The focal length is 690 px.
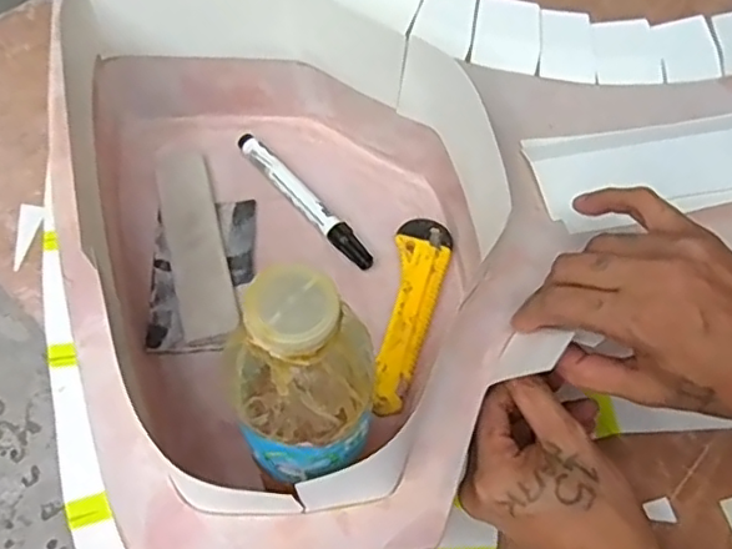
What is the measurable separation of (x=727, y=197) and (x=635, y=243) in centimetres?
15.0

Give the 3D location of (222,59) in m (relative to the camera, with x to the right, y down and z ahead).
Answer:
(-0.102, -0.153, 0.495)

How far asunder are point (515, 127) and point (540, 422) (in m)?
0.195

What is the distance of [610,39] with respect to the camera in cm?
49.1

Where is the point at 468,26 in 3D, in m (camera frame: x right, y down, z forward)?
(0.073, -0.176, 0.491)

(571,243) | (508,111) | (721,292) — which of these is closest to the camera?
(721,292)

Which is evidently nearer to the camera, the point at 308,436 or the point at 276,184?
the point at 308,436

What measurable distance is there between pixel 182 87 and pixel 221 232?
0.118m

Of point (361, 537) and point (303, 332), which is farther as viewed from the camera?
point (361, 537)

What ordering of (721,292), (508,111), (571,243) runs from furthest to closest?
(508,111)
(571,243)
(721,292)

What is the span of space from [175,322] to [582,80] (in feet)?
1.075

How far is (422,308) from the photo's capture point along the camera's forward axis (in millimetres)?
462

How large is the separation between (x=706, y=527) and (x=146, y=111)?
19.67 inches

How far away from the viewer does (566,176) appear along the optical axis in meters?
0.429

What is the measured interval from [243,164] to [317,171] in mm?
57

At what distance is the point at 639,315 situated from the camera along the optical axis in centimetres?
30.4

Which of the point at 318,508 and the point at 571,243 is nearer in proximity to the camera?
the point at 318,508

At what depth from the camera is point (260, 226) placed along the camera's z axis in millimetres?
499

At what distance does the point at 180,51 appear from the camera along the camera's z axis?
19.19 inches

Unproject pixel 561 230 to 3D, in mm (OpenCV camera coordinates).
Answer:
(118, -27, 416)

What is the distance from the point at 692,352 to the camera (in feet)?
0.987

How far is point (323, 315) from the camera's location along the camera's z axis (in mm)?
228

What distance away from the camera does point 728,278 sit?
1.012 ft
